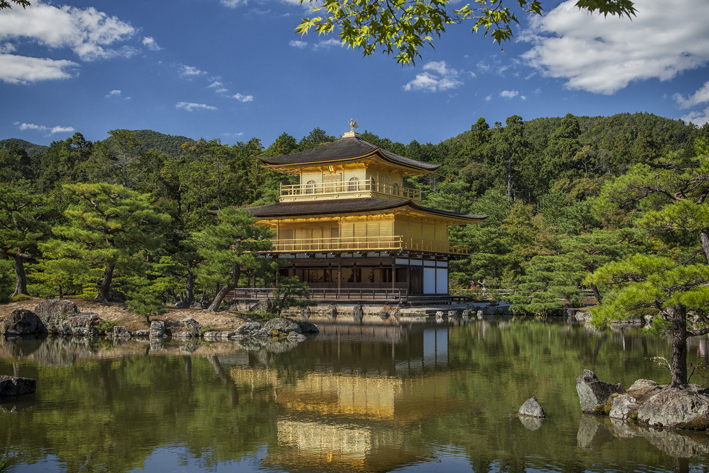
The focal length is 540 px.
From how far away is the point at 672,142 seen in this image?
60.8m

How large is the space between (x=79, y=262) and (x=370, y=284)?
55.6 ft

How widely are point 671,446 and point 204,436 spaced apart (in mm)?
6426

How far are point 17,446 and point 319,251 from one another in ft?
85.4

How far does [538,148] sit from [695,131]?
16.7 metres

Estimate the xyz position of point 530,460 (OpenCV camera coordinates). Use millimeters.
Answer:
(2207, 2816, 6765)

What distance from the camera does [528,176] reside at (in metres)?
59.1

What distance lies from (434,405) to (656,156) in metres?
48.4

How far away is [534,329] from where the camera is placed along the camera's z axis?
22.4 m

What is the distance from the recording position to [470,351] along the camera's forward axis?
16.1 meters

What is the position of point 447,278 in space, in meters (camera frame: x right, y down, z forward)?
(6.22, 2.83, 36.41)

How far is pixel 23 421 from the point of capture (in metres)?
8.52

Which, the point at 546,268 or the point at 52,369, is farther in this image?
the point at 546,268

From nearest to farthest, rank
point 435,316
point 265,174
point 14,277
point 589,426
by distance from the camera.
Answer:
point 589,426, point 14,277, point 435,316, point 265,174

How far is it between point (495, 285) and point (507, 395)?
2637cm

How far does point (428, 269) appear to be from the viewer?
1351 inches

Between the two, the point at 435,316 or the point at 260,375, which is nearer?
the point at 260,375

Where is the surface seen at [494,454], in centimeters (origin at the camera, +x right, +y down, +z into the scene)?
(182, 282, 699)

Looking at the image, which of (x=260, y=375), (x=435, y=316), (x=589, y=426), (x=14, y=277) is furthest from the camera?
(x=435, y=316)

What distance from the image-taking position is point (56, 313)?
2124cm

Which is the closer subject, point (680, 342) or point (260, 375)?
point (680, 342)

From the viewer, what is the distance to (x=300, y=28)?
211 inches

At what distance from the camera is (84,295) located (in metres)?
25.0
